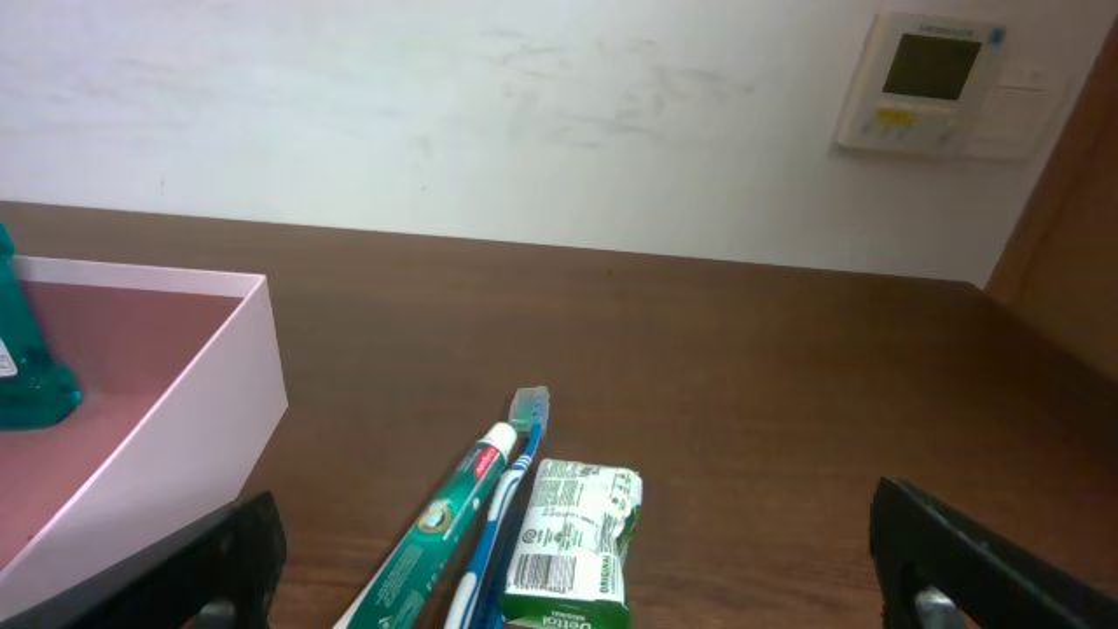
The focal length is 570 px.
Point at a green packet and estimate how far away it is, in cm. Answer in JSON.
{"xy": [565, 582], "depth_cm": 23.6}
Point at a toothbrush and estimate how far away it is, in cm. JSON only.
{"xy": [530, 407], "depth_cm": 36.0}
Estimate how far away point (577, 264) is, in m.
0.595
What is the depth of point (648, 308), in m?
0.528
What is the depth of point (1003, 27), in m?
0.535
